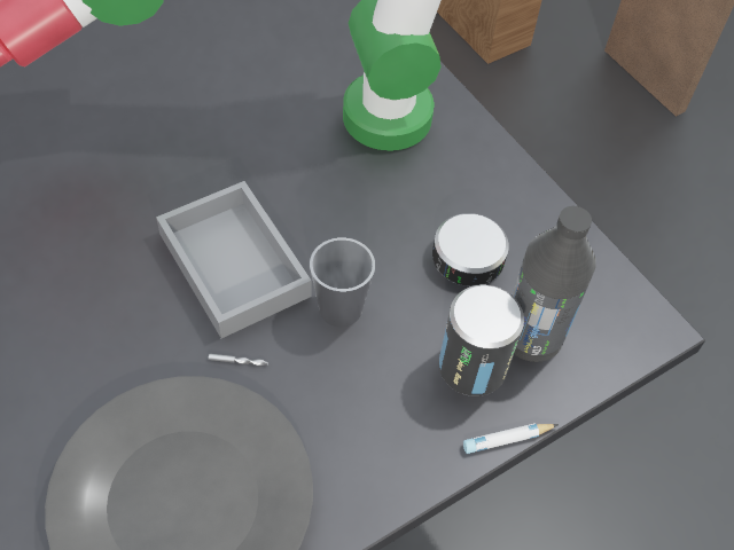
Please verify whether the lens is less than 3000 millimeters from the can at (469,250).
Yes.
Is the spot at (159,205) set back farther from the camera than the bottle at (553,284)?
Yes.
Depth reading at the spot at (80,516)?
Around 897 millimeters.
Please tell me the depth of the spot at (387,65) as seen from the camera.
Around 1078 millimeters.
